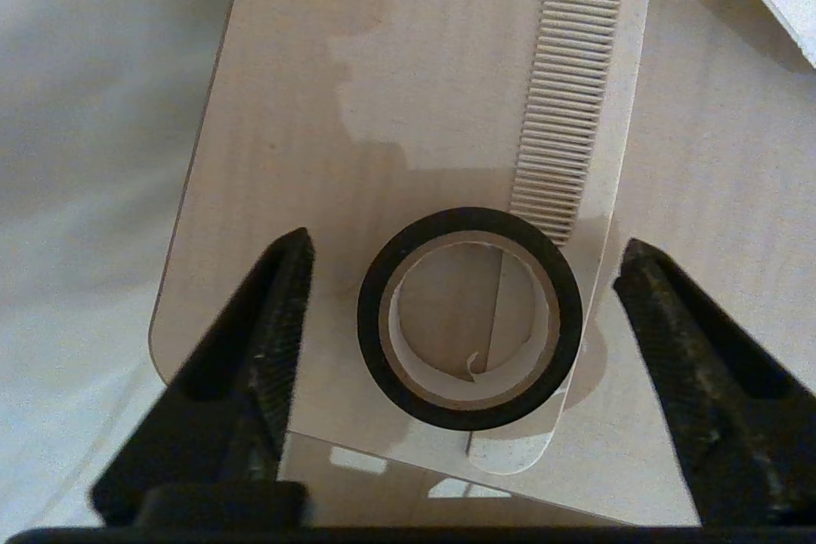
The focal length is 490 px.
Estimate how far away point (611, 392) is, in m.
0.142
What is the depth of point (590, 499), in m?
0.148
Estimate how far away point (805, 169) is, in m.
0.133
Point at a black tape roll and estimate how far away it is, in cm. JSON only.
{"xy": [460, 220], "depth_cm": 10.6}
